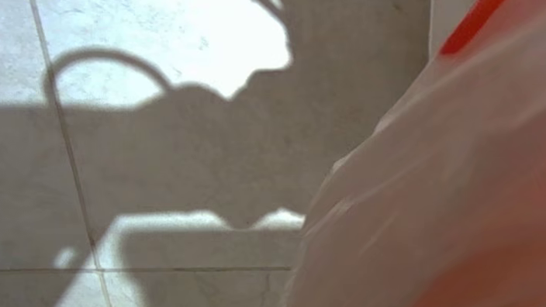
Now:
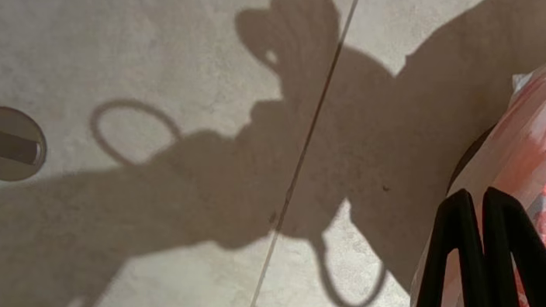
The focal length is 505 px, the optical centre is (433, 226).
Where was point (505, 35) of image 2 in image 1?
out of view
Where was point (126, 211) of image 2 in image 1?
out of view
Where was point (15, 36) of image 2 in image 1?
out of view
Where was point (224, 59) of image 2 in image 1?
out of view
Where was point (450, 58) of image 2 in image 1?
out of view
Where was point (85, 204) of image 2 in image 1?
out of view
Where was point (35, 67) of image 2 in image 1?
out of view
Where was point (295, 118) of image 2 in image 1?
out of view
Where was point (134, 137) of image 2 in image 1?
out of view
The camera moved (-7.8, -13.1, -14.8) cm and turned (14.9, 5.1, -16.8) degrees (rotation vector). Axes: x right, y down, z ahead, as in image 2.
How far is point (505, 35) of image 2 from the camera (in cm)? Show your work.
Same point in image 1: out of view, so can't triangulate
Depth ≈ 43.5 cm
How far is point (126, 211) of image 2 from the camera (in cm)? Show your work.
Same point in image 1: out of view, so can't triangulate
Depth ≈ 42.5 cm
